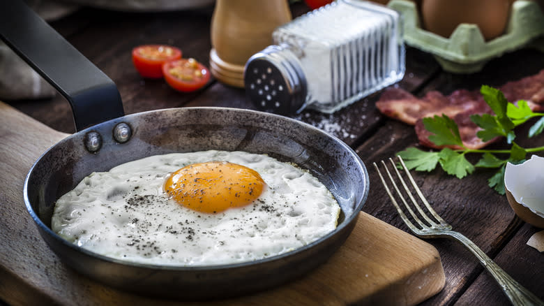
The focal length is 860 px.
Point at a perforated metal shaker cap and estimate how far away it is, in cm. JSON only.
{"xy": [275, 81], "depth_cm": 45.3}
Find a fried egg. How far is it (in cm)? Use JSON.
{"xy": [196, 209], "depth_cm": 34.9}
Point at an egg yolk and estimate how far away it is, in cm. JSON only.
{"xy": [214, 186], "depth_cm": 35.4}
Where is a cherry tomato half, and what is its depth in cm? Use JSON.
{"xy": [153, 59], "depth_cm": 50.9}
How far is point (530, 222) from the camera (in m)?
0.365
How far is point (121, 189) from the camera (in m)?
0.361
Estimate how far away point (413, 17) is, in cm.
52.6
